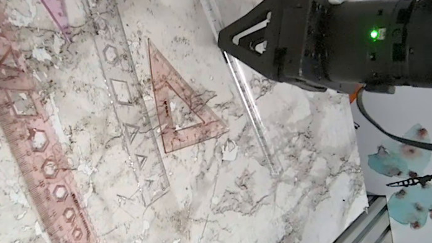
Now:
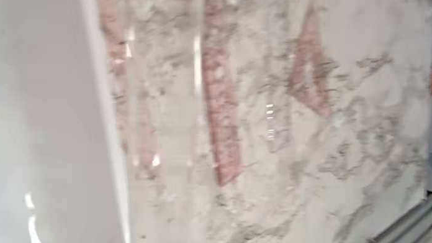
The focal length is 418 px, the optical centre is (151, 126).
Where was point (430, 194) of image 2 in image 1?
[375, 199]
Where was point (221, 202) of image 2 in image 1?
out of view
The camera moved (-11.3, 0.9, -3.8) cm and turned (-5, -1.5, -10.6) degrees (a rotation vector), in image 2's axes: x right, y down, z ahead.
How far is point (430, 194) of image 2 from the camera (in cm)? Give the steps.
Match in image 1: (375, 199)
Lens distortion: small, but non-square pixels can throw off triangulation
Depth by eye ~ 68.7 cm
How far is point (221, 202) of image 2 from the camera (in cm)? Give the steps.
Match in image 1: out of view, so can't triangulate
Depth by eye ~ 32.1 cm
